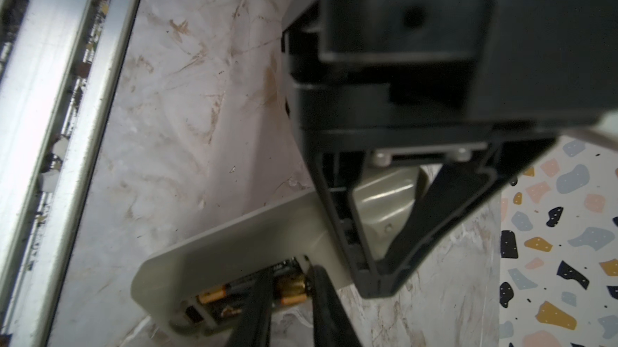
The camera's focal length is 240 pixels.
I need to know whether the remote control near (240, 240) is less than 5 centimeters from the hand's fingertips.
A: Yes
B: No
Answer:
A
